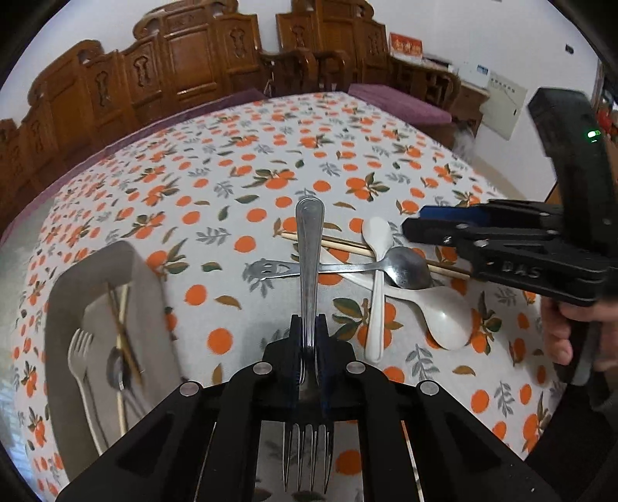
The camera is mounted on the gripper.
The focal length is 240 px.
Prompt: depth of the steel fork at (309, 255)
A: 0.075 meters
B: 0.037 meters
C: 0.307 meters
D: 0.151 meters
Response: D: 0.151 meters

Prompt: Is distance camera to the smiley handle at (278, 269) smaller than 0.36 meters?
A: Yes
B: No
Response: A: Yes

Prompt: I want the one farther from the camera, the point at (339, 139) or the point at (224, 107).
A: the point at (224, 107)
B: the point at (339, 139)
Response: A: the point at (224, 107)

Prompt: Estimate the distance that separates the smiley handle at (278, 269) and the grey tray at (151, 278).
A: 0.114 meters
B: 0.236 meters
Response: A: 0.114 meters

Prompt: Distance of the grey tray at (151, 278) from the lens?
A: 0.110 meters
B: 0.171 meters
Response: B: 0.171 meters

